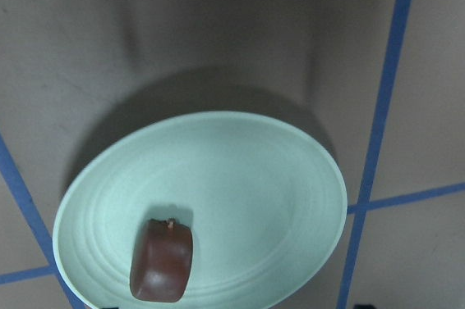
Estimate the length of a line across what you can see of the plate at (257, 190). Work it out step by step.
Physical size ≈ 18.6 cm
Opposite edges: (59, 267), (340, 174)
Apparent size = √((340 - 59)² + (267 - 174)²) = 296 px
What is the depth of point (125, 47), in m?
0.205
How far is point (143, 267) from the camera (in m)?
0.257
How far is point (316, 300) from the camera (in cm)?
36.4
